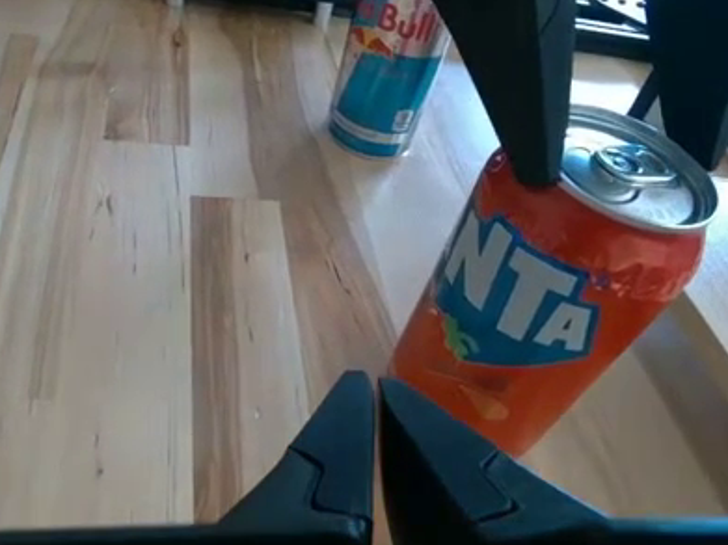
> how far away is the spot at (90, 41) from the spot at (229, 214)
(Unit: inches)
6.7 inches.
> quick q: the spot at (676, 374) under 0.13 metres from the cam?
No.
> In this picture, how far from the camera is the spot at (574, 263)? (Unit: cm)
15.4 centimetres.
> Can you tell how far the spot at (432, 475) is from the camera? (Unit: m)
0.068 metres.
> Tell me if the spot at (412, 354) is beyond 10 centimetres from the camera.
Yes.
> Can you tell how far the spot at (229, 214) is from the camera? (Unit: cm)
29.2 centimetres.
